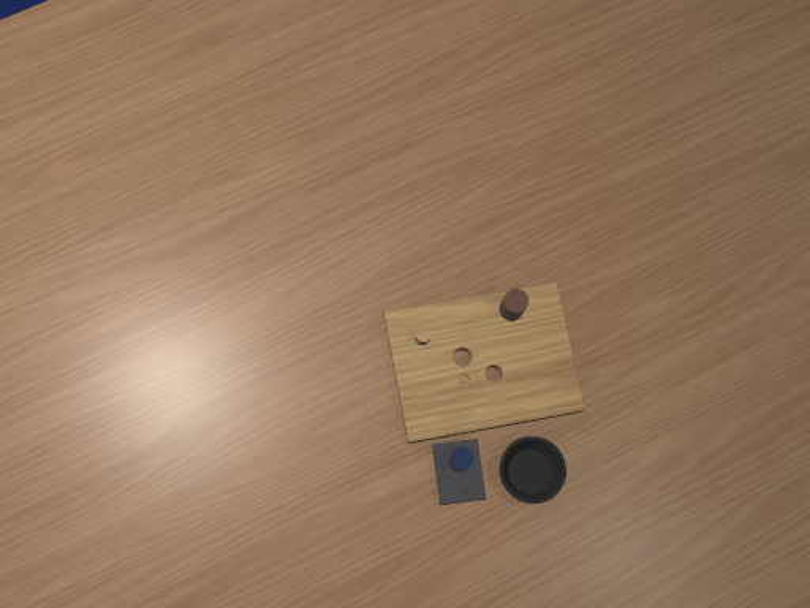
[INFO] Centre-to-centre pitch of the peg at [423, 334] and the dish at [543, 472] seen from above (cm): 17.3
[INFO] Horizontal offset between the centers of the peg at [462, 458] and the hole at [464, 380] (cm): 8.2
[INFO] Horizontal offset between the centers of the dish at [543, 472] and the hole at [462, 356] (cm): 13.4
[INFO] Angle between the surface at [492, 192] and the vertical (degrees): 90
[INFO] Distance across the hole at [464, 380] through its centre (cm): 1.3
